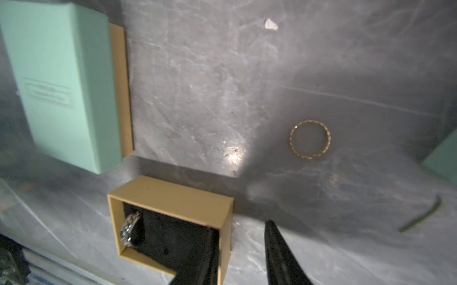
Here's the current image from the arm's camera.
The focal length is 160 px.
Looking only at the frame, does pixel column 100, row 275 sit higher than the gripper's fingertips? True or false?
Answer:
false
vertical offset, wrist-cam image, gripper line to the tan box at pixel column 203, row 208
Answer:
up: 0.4 in
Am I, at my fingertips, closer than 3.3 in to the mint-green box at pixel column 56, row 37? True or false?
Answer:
false
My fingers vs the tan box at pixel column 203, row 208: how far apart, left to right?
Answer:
left: 0.8 in
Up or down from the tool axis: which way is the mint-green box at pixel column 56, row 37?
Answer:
up
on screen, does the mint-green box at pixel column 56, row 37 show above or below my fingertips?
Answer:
above
